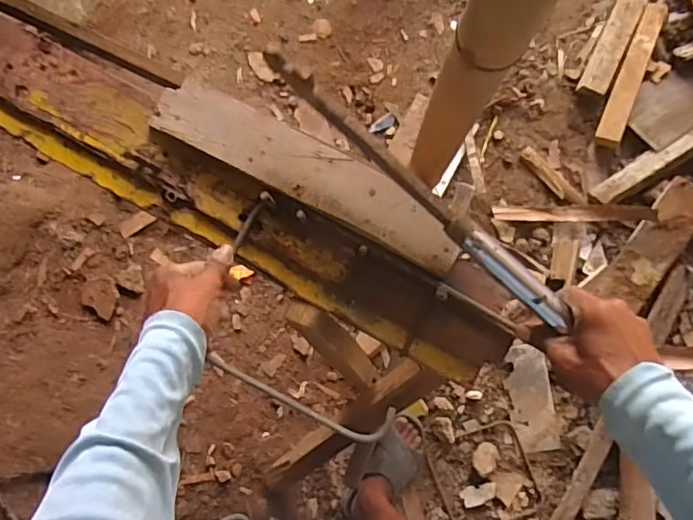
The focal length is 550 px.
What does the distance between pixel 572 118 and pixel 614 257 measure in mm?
353

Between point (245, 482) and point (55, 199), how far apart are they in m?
0.825

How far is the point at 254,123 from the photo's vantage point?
1.792ft

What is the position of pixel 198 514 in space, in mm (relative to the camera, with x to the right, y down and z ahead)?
(-349, 598, 1296)

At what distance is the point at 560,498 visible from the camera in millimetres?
1259

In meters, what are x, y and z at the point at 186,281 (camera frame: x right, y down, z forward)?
(-0.140, 0.019, 0.483)

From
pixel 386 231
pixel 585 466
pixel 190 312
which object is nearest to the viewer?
pixel 190 312

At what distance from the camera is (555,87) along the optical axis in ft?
4.508

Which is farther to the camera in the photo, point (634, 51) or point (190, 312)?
point (634, 51)

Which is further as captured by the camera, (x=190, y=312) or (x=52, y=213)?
(x=52, y=213)

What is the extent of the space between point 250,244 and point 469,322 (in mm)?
230

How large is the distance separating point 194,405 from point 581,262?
97.4 cm

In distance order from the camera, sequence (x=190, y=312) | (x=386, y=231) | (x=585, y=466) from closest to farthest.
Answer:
(x=190, y=312), (x=386, y=231), (x=585, y=466)

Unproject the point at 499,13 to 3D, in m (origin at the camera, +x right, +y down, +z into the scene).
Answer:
(0.109, -0.176, 0.398)

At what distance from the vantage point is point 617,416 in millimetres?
443

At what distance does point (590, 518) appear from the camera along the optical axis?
1248mm

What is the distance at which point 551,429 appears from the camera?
1.273 metres

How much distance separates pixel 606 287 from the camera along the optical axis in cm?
126.4

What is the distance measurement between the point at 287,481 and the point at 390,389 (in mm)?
504

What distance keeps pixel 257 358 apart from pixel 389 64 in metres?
0.807

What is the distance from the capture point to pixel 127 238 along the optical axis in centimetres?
135.3

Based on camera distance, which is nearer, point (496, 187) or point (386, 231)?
point (386, 231)

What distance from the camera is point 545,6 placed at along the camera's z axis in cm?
37.5
